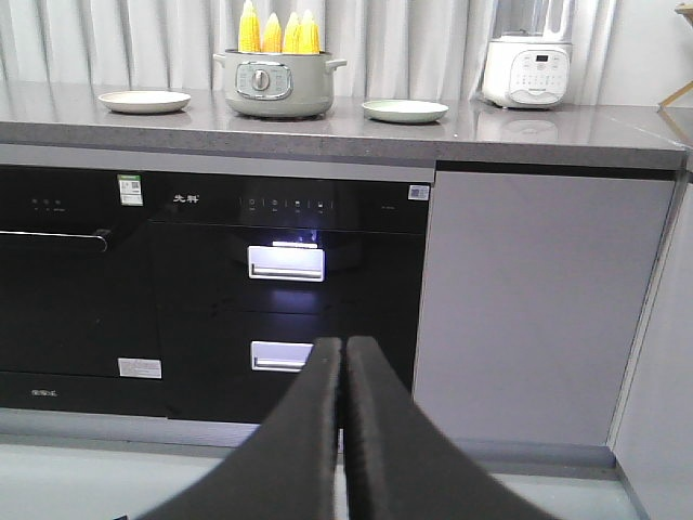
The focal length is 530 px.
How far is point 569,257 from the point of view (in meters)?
1.105

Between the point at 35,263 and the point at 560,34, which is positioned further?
the point at 560,34

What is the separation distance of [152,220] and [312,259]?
0.345 metres

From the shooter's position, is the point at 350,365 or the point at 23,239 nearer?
the point at 350,365

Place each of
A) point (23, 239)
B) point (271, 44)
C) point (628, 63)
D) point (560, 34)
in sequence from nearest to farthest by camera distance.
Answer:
point (23, 239)
point (271, 44)
point (560, 34)
point (628, 63)

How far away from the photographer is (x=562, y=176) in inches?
40.98

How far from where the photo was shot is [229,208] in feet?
3.663

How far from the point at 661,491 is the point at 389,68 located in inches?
48.65

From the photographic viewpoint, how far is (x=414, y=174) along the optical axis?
3.498ft

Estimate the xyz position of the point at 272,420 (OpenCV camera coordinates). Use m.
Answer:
(-0.011, 0.027, 0.083)

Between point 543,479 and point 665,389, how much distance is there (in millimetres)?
419

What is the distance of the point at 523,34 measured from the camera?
4.697 feet

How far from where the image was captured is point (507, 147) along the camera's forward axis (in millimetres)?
1019

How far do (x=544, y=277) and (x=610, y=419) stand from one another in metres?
0.413

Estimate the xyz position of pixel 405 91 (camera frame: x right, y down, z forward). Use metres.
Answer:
(0.184, -0.457, 1.611)

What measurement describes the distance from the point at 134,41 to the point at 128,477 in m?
1.204

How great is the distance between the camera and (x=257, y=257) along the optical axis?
115.7 centimetres

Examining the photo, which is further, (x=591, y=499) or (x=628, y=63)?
(x=628, y=63)

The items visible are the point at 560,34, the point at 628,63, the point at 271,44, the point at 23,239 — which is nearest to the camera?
the point at 23,239

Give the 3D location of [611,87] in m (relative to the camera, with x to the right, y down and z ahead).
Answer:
(0.774, -0.456, 1.570)

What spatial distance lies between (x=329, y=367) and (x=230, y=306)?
1.143 m

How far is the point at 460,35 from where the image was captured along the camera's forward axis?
1.538 meters

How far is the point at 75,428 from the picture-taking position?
1380mm
